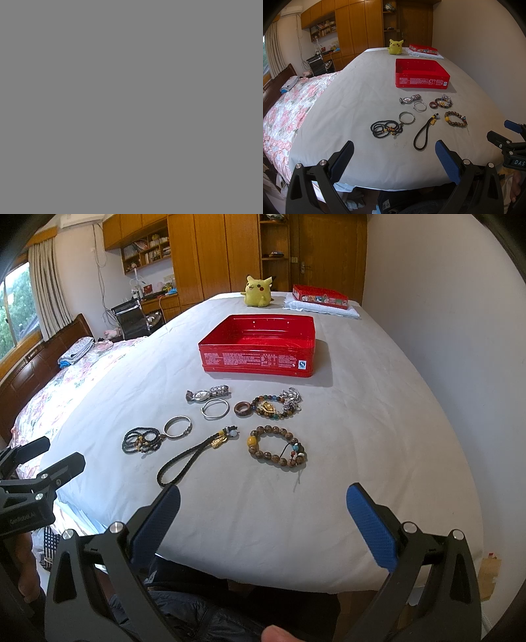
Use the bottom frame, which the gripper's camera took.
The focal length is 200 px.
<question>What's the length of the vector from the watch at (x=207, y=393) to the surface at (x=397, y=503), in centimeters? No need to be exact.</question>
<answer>I'd say 37 cm.</answer>
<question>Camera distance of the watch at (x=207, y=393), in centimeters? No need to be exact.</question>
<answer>Approximately 37 cm.</answer>
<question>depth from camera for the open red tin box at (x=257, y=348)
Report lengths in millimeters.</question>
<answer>377 mm or so.</answer>
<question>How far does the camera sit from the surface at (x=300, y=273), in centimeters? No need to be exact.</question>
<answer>The camera is 212 cm from the surface at (x=300, y=273).</answer>
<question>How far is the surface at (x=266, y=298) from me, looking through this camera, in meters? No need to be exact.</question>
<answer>About 0.79 m.</answer>
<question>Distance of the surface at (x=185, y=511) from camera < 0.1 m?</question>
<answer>no</answer>
